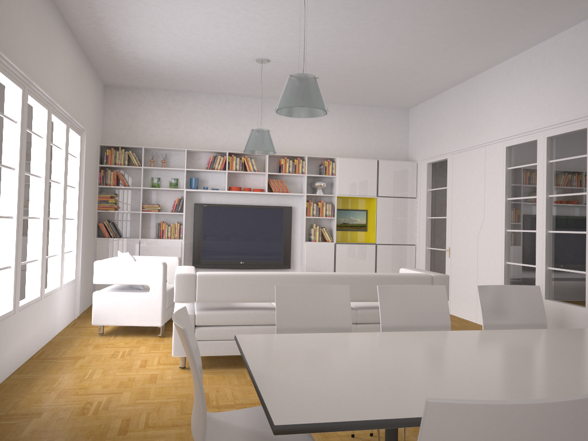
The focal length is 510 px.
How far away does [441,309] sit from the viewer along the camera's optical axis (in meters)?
3.28

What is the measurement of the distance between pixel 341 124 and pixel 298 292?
253 inches

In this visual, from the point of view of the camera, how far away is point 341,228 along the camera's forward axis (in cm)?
903

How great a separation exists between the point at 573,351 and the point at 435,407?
1734 mm

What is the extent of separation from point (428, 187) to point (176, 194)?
4252mm

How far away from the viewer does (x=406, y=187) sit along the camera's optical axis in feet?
29.5

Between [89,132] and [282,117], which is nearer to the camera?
[89,132]

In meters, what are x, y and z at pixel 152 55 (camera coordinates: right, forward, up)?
(-1.89, 6.79, 2.05)

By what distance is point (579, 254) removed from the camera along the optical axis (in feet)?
17.5

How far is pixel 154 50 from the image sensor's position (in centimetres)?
658

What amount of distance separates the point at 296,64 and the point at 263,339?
17.0 ft

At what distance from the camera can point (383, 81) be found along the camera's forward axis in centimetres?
767

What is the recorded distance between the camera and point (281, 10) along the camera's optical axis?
5244mm

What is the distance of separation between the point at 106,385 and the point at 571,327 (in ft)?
15.0

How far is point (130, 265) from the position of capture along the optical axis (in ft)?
18.6

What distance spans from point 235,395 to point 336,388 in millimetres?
2249

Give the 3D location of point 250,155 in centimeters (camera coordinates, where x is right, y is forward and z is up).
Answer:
(-75, 871, 93)

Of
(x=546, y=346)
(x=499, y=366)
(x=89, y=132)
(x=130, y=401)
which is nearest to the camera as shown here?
(x=499, y=366)

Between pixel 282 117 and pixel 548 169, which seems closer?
pixel 548 169

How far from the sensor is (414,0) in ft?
16.2

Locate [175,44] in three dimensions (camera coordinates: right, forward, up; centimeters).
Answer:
(-147, 632, 205)

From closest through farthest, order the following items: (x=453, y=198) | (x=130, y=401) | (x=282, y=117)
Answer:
(x=130, y=401) < (x=453, y=198) < (x=282, y=117)

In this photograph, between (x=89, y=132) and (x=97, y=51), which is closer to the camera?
(x=97, y=51)
